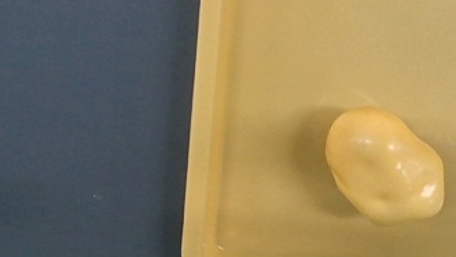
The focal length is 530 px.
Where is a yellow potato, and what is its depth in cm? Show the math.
Pixel: (389, 172)
Edge pixels: (332, 123), (434, 213)
Size in pixels = √((434 − 332)² + (213 − 123)²) = 136 px
Physical size ≈ 8.8 cm
Distance from the camera = focal length × physical size / size in pixels = 530 × 8.8 / 136 = 34.3 cm
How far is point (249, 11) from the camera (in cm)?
37.1
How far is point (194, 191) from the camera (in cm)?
37.7
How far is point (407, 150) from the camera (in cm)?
33.8
